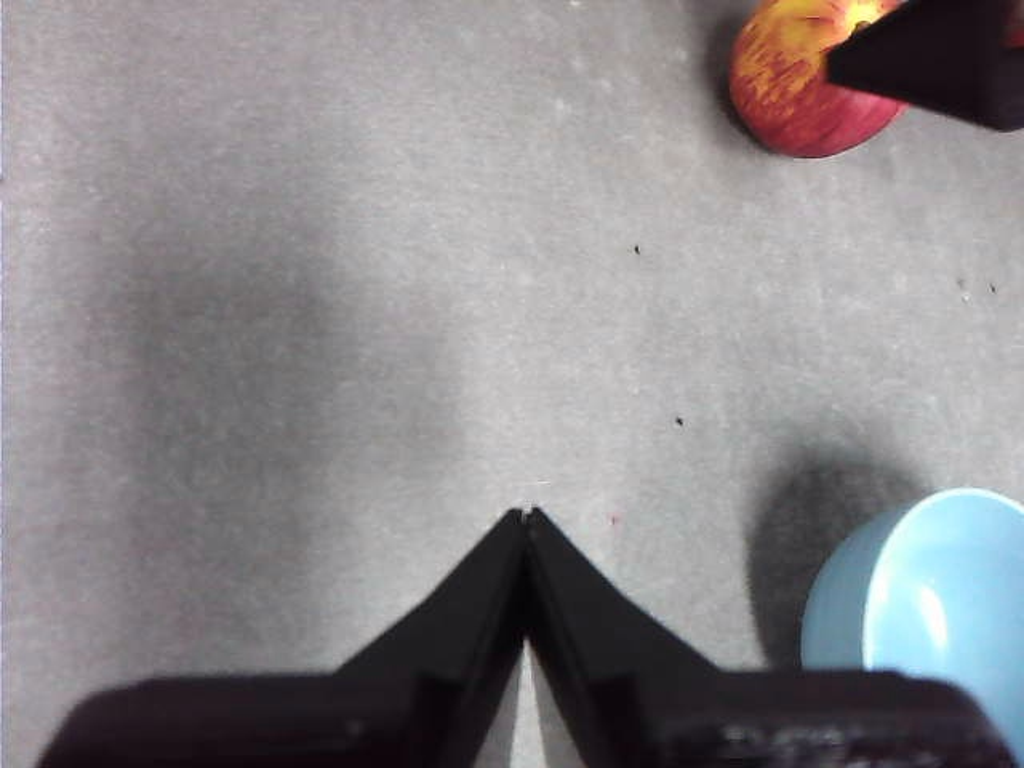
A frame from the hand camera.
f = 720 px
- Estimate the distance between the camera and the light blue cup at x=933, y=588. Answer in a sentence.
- The light blue cup at x=933, y=588 sits about 304 millimeters away.
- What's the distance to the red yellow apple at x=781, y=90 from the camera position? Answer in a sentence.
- I'd say 303 millimeters.
